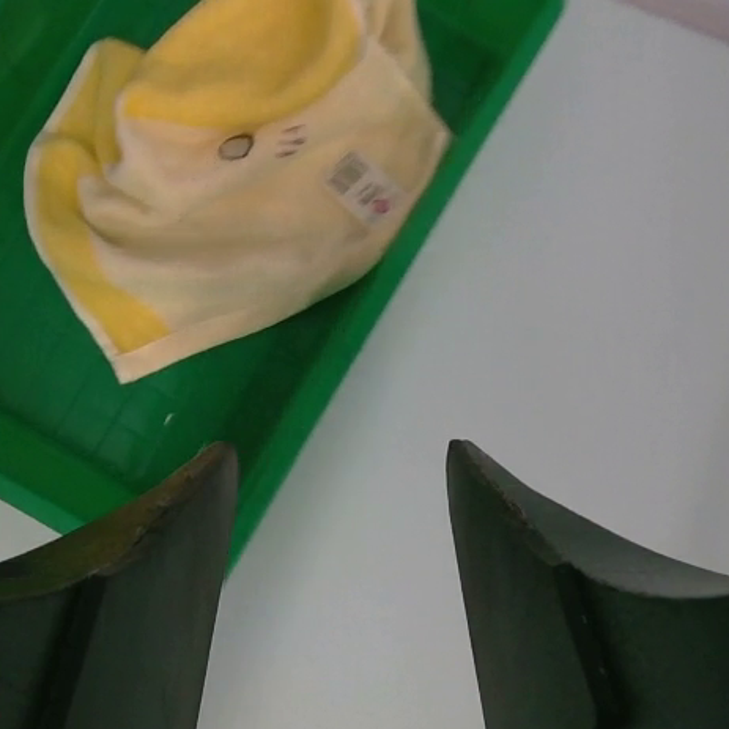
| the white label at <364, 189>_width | 2.9 centimeters. |
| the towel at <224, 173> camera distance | 30.3 centimeters. |
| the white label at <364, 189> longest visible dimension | 4.3 centimeters. |
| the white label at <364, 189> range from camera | 33.5 centimeters. |
